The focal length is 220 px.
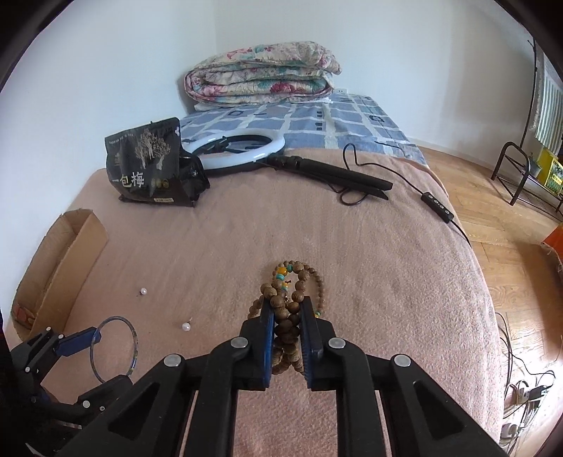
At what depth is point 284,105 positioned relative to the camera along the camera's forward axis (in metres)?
0.83

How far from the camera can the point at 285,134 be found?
567mm

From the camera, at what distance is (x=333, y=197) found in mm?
332

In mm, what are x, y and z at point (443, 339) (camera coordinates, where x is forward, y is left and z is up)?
(168, -172, -102)

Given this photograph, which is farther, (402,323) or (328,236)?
(328,236)

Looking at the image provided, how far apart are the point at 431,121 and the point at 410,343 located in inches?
65.17

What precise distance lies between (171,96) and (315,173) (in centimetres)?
96.0

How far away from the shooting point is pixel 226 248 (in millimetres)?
273

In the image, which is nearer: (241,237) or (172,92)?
(241,237)

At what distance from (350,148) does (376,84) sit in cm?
108.2

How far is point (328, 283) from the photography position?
0.754ft

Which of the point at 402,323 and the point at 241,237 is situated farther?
the point at 241,237

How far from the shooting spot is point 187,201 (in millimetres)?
333

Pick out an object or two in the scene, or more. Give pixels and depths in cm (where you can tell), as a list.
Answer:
- folded quilt (260,77): 78.9 cm
- ring light (243,148)

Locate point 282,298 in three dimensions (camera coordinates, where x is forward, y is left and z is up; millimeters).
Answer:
(113, 0, -29)

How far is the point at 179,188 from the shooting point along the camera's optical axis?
0.31 metres

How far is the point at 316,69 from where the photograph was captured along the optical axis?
713 millimetres

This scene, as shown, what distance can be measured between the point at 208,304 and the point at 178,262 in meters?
0.08
